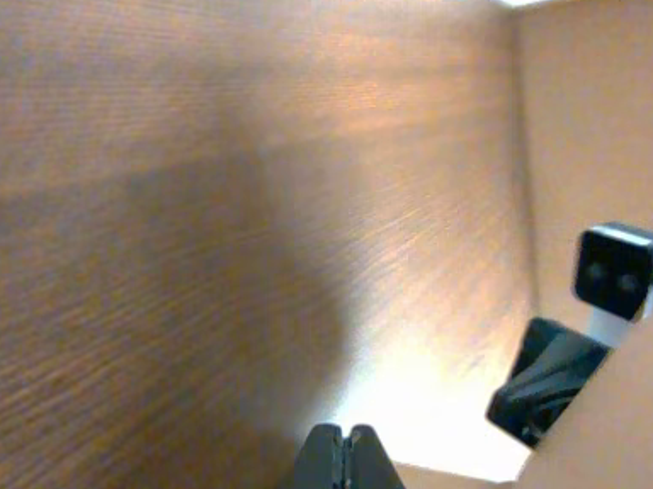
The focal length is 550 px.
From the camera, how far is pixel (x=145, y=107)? roughly 216 millimetres
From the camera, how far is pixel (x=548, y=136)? roughly 847 millimetres
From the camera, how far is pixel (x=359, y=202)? roughly 367 millimetres
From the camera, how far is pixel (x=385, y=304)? roughly 395 millimetres
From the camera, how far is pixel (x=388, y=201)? roughly 405 millimetres
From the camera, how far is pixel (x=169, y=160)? roughly 225 millimetres
